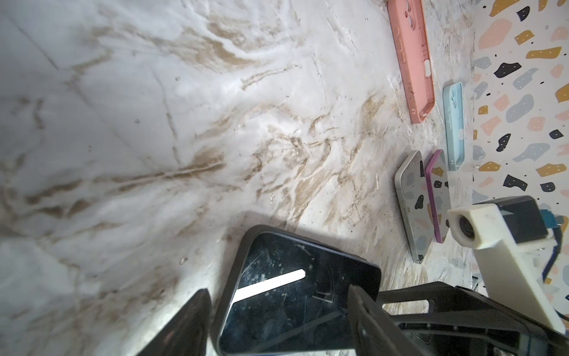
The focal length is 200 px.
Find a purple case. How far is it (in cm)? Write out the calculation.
Location: (435, 172)
Edges: (433, 155), (443, 242)
Apparent size = √((443 - 433)² + (242 - 155)²) = 88 px
Actual size ≈ 15.0 cm
Distance from the camera = focal length · actual size / apparent size = 200 · 15.0 / 88 = 34.1 cm
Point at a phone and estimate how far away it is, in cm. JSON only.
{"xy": [412, 190], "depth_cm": 25.9}
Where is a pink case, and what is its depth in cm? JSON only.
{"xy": [419, 93], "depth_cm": 27.7}
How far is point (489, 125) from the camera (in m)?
0.53
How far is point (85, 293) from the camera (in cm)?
8.5
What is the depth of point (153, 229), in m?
0.10
